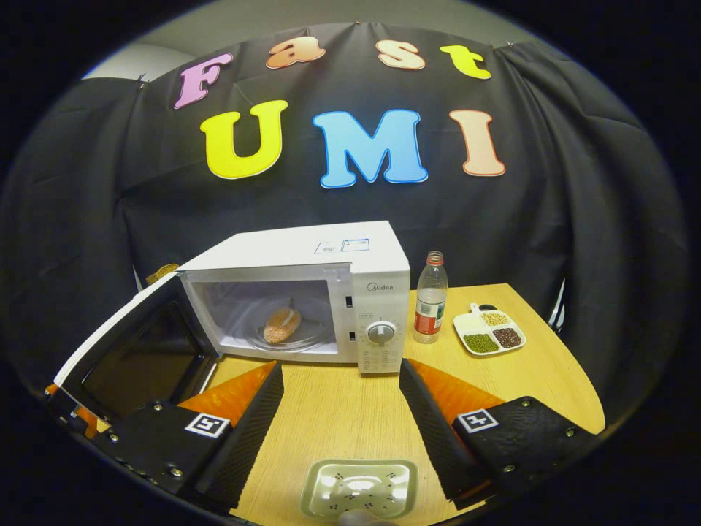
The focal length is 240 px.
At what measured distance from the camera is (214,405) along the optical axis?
76mm

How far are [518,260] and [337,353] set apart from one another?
0.725 metres

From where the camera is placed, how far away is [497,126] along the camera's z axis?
56.0 centimetres

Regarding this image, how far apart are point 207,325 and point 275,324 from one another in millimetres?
143

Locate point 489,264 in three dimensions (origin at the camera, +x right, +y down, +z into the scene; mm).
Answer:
(493, 4, 723)

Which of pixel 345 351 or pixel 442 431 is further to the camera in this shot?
pixel 345 351

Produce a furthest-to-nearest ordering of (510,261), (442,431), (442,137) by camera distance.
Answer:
(510,261) > (442,137) > (442,431)

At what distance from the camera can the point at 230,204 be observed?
0.710 metres

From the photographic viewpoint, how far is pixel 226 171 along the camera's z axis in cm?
65.7

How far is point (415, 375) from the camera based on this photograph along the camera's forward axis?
0.374 feet

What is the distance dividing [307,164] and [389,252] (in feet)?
1.645

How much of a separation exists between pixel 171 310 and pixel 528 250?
3.334ft

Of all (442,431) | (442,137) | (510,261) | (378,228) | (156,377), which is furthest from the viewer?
(510,261)

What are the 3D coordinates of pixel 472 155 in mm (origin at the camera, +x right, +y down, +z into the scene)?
(406, -399, 617)

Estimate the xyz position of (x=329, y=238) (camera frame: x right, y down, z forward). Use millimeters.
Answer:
(-40, -54, 446)

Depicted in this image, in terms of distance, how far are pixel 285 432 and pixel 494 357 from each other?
1.379 ft

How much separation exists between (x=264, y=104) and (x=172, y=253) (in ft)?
2.359

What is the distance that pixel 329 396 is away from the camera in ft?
1.122

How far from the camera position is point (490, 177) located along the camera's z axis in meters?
0.630

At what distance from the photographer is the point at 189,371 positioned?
1.030ft

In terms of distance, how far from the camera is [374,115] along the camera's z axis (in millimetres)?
601

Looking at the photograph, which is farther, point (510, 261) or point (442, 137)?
point (510, 261)
